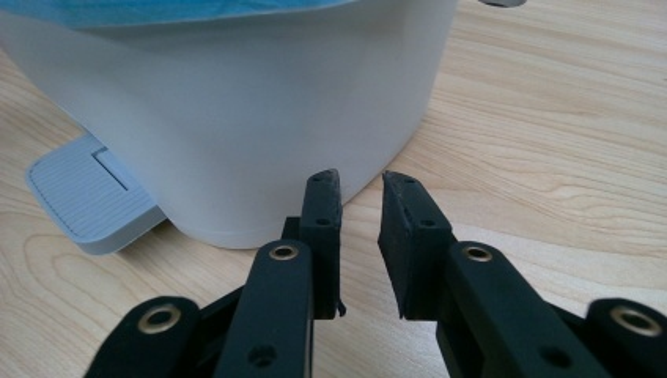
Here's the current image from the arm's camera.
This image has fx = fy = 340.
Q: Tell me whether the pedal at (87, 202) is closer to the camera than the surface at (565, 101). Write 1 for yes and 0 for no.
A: 1
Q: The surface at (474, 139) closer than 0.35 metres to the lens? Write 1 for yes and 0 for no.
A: 1
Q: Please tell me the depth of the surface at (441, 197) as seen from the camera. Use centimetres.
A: Somewhere near 17.7 centimetres.
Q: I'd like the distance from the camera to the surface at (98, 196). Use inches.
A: Estimated at 6.1 inches.
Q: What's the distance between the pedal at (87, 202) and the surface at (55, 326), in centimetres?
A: It's about 5.3 centimetres.
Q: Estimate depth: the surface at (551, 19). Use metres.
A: Somewhere near 0.289 metres.
